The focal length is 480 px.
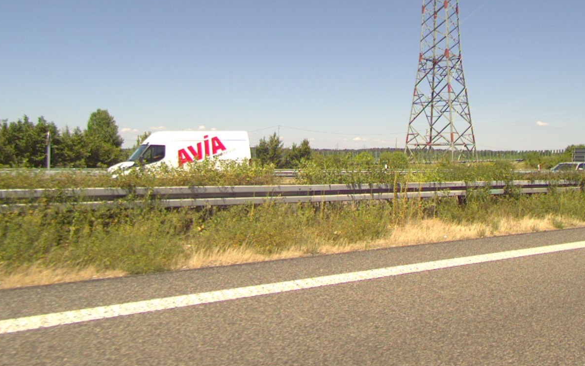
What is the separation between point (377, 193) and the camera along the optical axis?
9.61 metres

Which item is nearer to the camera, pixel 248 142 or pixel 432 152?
pixel 248 142

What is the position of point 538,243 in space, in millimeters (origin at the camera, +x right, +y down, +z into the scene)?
(3859, 894, 7628)

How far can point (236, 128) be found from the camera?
69.8ft

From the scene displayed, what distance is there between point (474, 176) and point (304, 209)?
16.1 feet

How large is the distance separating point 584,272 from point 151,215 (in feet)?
18.7

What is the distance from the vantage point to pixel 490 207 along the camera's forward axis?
436 inches

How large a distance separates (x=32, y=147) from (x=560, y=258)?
41429mm

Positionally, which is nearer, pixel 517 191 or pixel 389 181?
pixel 389 181

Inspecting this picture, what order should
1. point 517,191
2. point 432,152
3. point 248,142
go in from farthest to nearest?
point 432,152 > point 248,142 > point 517,191

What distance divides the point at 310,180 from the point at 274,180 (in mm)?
939

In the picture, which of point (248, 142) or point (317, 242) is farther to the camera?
point (248, 142)

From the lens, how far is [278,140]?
21894 millimetres

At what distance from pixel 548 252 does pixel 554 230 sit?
7.12ft

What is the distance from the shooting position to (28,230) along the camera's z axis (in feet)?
20.2

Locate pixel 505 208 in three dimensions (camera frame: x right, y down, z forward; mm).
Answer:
(4793, 548, 10877)

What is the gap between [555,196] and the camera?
37.9 feet

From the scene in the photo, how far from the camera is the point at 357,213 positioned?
8.42m

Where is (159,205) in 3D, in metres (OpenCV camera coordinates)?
(-2.00, 0.32, 7.31)

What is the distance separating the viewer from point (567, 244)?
25.0 ft

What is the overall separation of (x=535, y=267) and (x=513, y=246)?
4.25 feet

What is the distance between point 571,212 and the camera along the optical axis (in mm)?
10525

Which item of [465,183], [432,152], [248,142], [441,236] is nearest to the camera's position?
[441,236]
